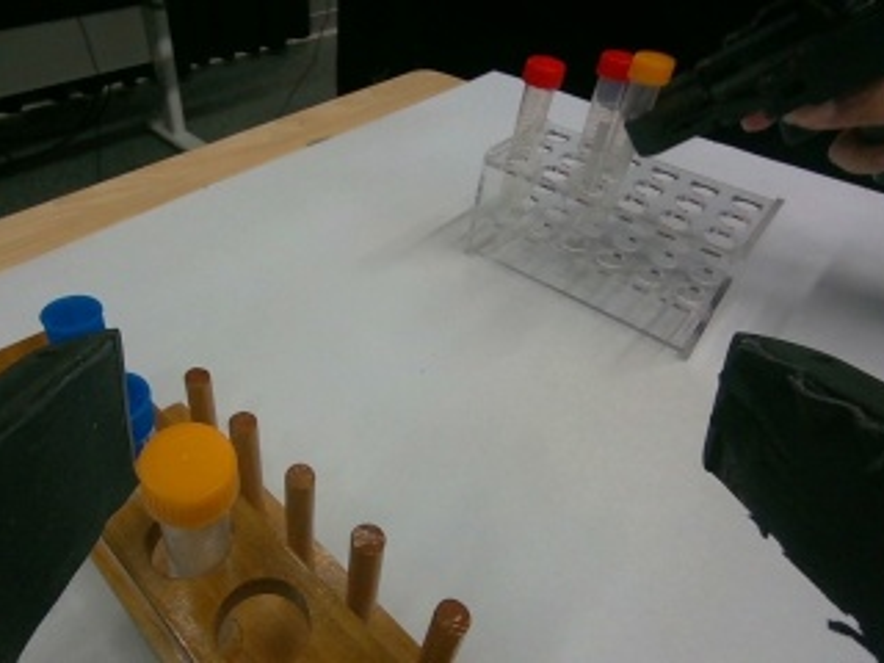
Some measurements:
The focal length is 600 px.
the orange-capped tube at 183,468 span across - 19 mm.
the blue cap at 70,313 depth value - 168 mm.
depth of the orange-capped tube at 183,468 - 126 mm.
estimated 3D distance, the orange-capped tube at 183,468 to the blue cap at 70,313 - 70 mm.
